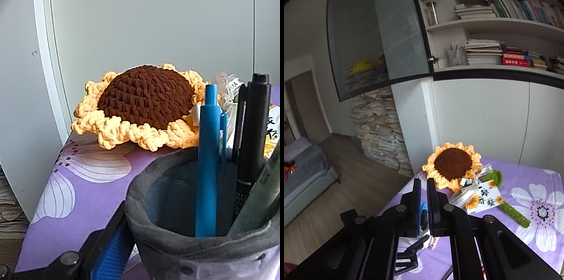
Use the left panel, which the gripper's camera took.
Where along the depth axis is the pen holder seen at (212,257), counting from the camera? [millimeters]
76 millimeters.
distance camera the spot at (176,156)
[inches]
5.1 inches.
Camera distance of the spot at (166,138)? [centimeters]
29.1 centimeters.
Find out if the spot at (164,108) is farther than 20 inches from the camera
No.
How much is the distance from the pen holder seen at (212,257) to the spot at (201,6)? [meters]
0.641 meters.
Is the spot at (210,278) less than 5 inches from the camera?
Yes.
